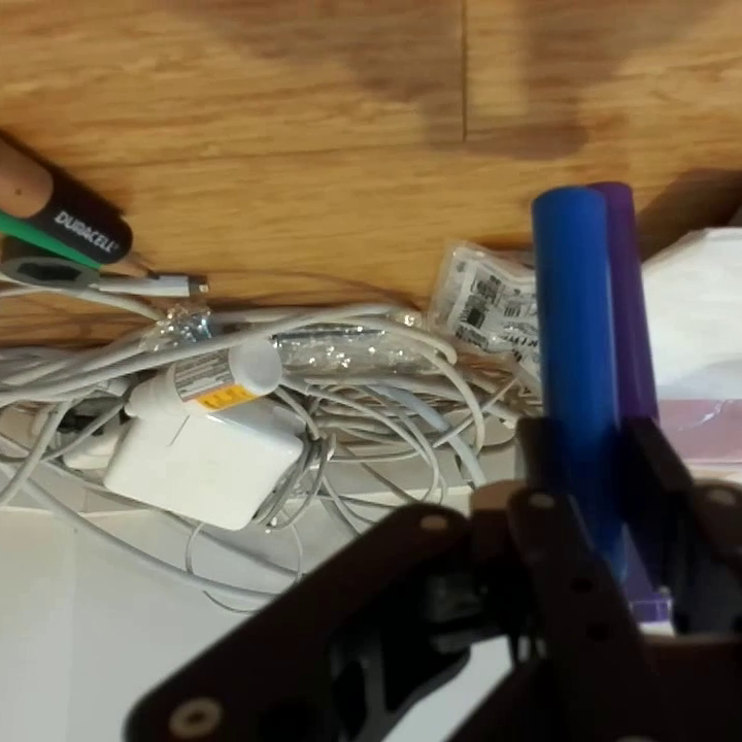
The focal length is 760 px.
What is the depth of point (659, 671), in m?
0.09
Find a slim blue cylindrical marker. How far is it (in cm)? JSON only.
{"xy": [576, 341], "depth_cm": 17.0}
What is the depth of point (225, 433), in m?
0.33
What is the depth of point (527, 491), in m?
0.13
